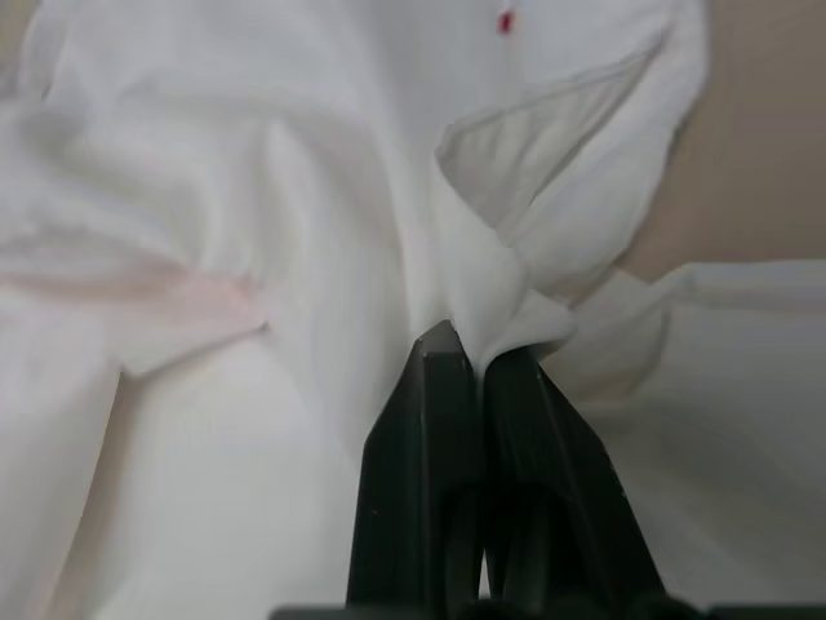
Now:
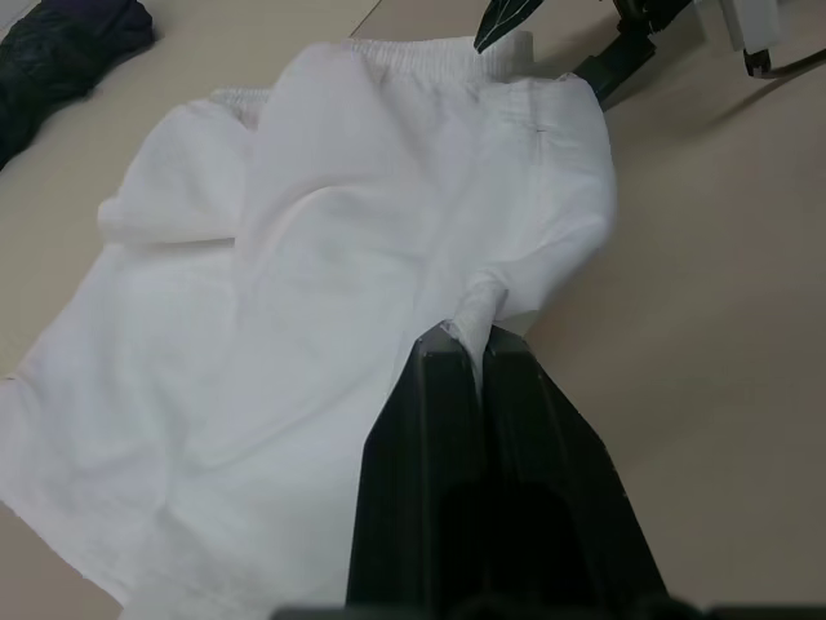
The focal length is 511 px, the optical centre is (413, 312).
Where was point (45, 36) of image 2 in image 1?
out of view
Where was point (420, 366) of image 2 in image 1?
on the gripper
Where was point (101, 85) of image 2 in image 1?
out of view
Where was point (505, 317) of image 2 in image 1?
moved
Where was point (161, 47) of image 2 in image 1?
out of view
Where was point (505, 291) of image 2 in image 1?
moved
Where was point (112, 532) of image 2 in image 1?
out of view
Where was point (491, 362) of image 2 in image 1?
on the gripper
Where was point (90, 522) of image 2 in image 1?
out of view
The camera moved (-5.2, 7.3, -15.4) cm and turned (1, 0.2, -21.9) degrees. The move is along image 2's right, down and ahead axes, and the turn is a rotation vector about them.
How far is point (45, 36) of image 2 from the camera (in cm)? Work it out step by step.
Match in image 1: out of view, so can't triangulate
Estimated depth ≈ 43.0 cm
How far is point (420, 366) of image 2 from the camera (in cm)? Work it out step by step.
Match in image 1: it moves with the camera, so can't triangulate
Estimated depth ≈ 7.3 cm
